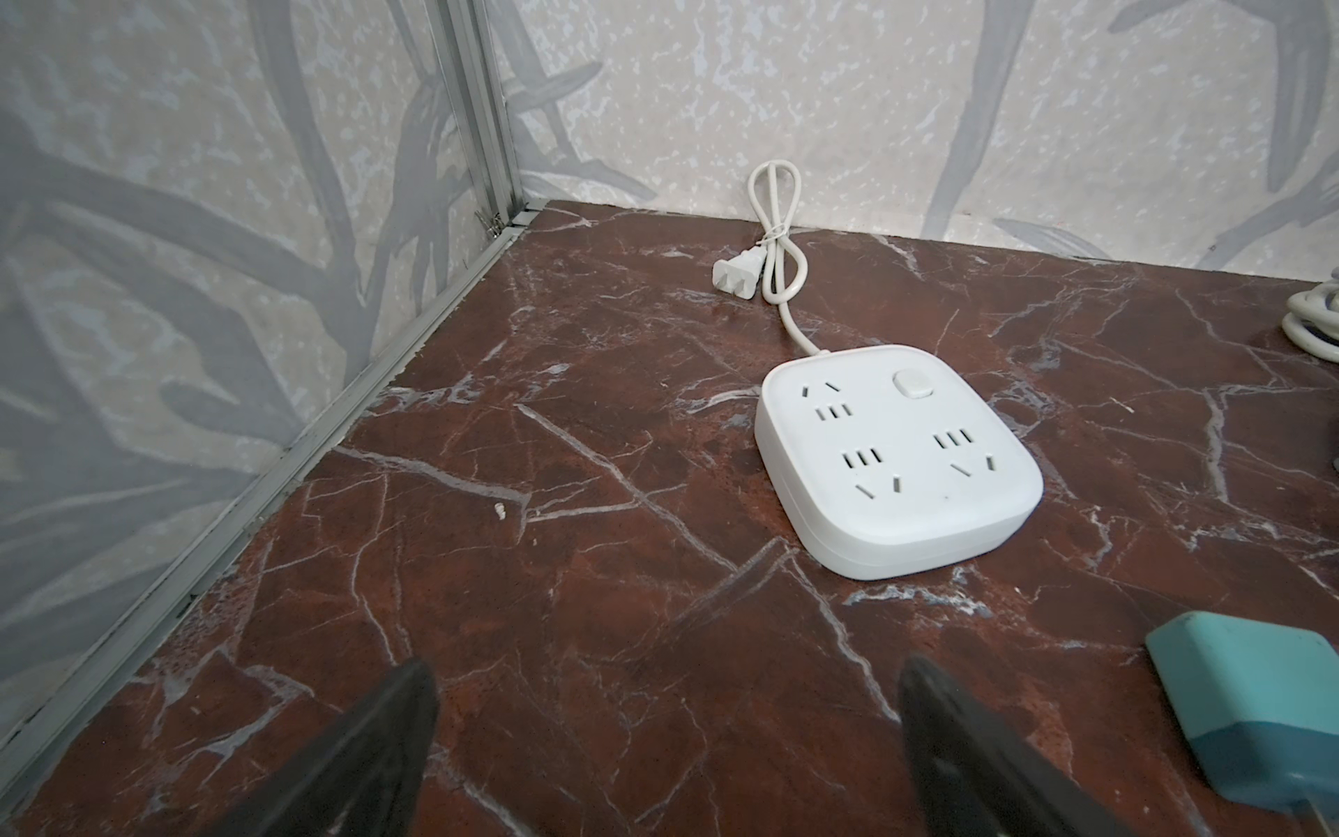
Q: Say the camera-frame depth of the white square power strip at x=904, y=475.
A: 18.5 centimeters.
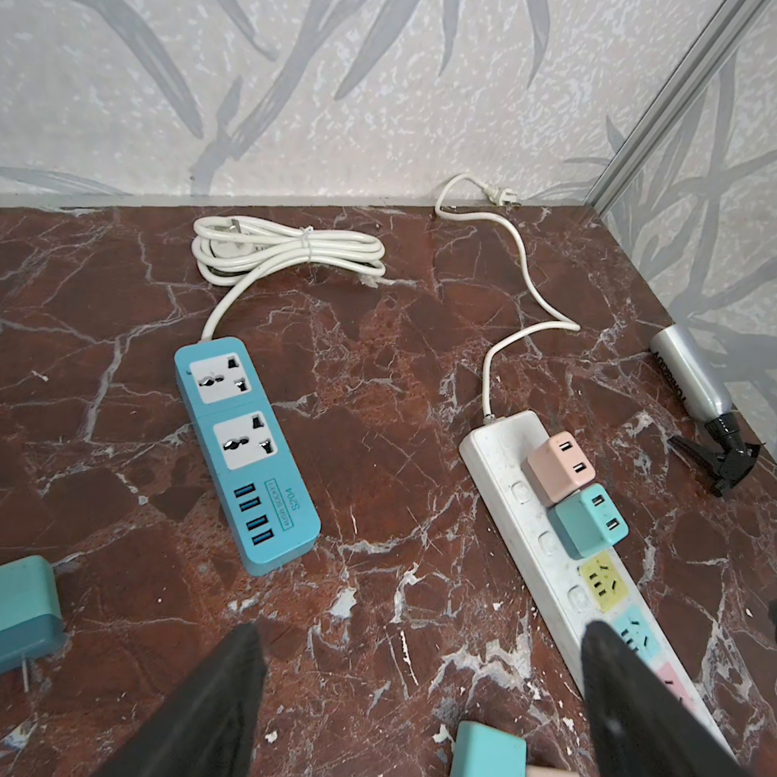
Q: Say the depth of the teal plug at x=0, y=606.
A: 22.6 centimeters.
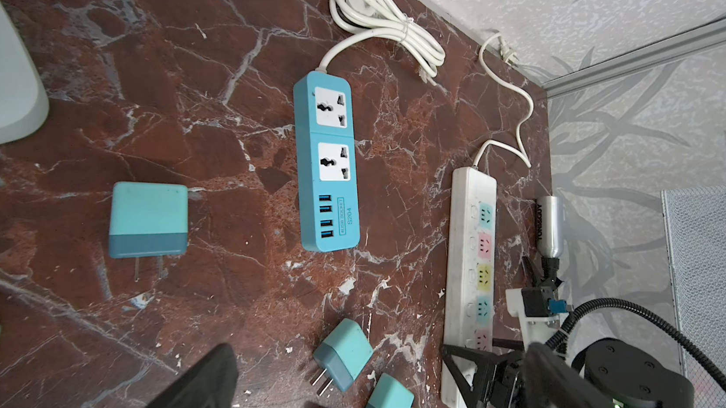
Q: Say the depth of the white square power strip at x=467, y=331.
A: 39.2 centimeters.
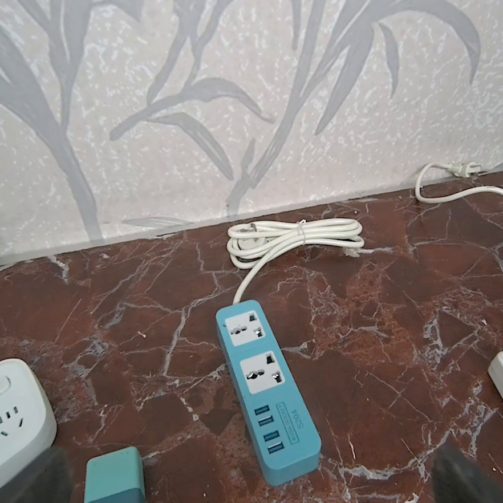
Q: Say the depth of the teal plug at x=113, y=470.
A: 30.2 centimeters.
